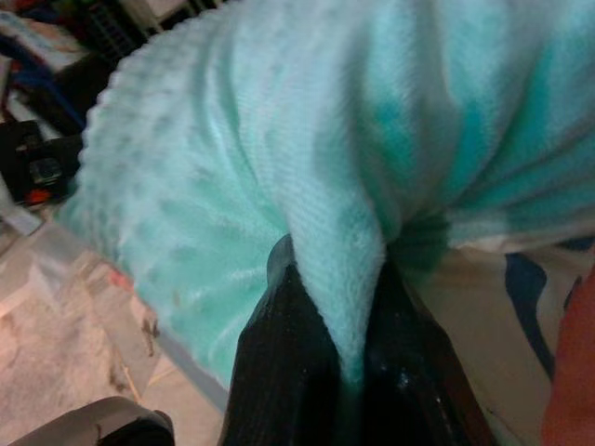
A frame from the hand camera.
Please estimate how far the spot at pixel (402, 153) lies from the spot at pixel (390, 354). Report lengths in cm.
3.8 centimeters.
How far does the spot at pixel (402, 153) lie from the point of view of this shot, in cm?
7.4 centimeters.
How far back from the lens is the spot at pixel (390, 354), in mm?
56 millimeters.
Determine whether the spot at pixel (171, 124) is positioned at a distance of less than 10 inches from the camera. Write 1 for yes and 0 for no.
1
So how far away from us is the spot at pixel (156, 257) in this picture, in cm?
12.8 centimeters.
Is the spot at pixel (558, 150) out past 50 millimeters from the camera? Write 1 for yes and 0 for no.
1
